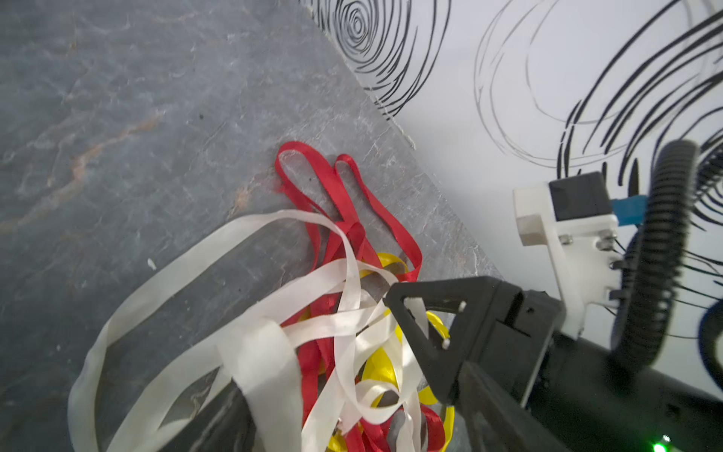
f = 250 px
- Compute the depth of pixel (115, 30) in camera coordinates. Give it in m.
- 0.245 metres.
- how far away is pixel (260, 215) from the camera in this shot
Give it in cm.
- 24.2 centimetres.
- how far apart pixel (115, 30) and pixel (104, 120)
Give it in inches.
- 4.1 inches.
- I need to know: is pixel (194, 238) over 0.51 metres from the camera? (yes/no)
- No.
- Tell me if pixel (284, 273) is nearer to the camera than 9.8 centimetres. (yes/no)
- No.
